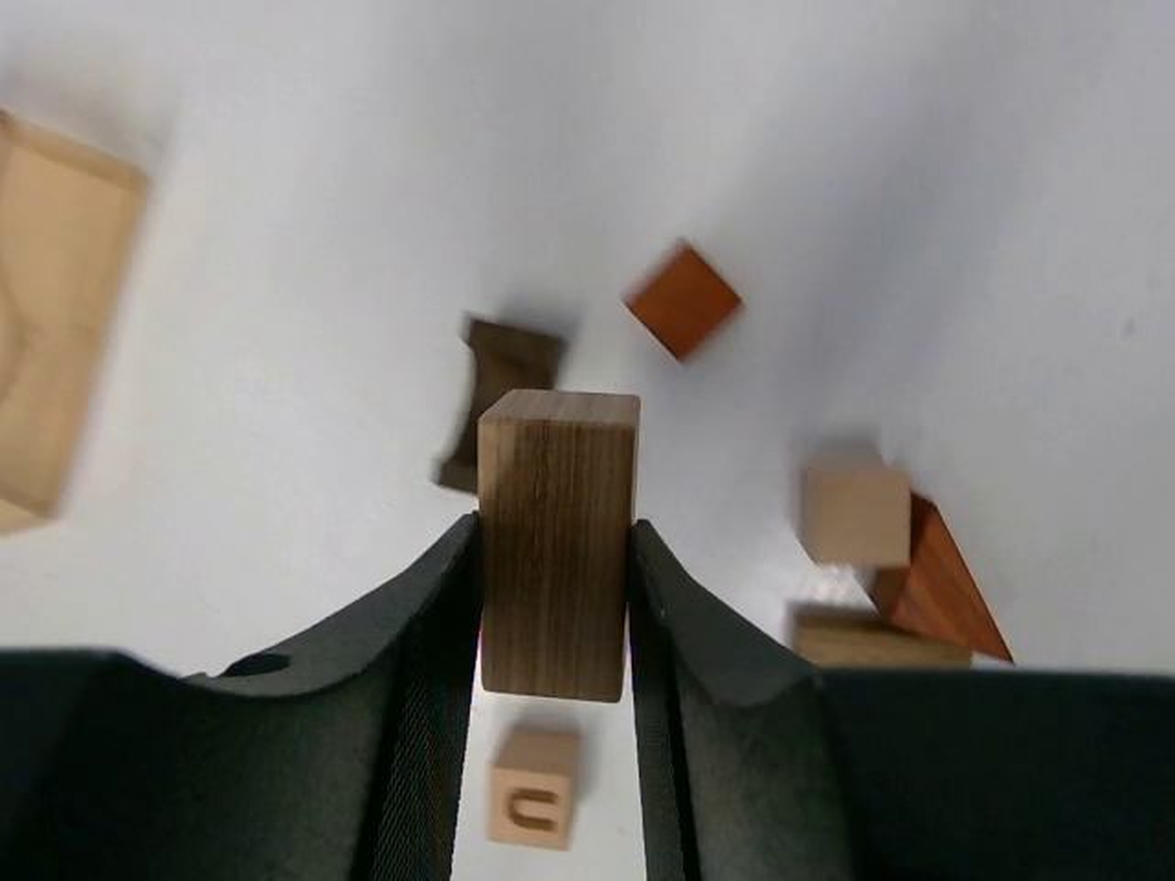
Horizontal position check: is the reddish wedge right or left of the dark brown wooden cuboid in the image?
Right
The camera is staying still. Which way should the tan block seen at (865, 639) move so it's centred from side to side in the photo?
Left
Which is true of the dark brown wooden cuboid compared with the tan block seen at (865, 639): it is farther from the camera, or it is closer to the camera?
Closer
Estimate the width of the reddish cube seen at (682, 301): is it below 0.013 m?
No
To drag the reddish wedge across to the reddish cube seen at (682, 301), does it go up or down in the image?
Up
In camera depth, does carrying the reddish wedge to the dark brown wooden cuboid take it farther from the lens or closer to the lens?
Closer
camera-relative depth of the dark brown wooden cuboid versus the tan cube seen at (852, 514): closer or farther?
Closer
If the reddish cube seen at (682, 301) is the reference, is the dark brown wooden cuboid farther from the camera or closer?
Closer
